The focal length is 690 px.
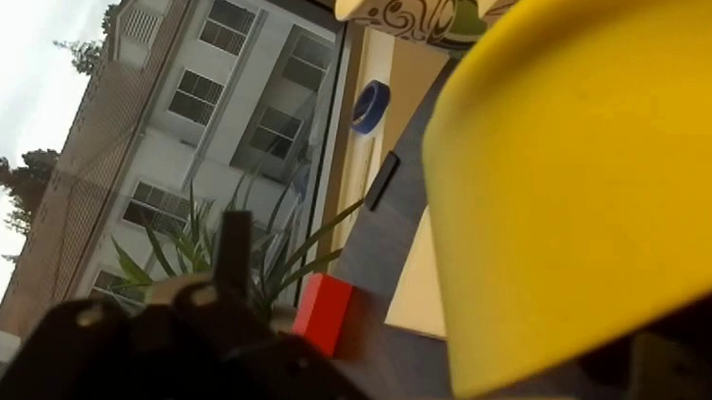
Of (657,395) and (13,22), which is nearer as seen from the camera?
(657,395)

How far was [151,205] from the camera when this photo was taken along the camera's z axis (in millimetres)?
1277

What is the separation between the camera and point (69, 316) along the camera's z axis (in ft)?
0.353

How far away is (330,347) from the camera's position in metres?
0.545

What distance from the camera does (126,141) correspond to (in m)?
1.284

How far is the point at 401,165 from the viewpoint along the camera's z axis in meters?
0.567

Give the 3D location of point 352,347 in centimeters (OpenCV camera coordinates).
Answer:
(-0.4, 10.9, 51.8)

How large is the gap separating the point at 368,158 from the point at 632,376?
43.01 inches

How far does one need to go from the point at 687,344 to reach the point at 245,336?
0.065 m

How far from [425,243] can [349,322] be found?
0.358ft

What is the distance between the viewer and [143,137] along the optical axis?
1.308m

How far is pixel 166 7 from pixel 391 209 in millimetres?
1036

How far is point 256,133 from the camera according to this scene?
144.0cm

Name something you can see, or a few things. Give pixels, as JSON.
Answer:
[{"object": "yellow bowl", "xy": [654, 143]}]

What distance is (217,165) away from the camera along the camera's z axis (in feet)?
4.512

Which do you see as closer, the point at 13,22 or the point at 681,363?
the point at 681,363

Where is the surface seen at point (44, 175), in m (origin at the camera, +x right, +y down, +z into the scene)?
(-0.552, -0.044, 1.171)

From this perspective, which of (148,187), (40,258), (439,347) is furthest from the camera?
(148,187)
